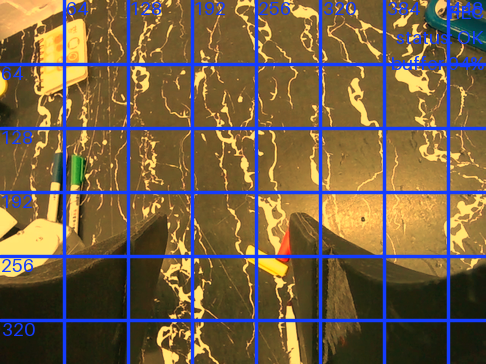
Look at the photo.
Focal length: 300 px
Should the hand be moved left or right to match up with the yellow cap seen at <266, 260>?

right

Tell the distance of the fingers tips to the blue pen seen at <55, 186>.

335mm

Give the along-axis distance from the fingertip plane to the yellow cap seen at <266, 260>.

40mm

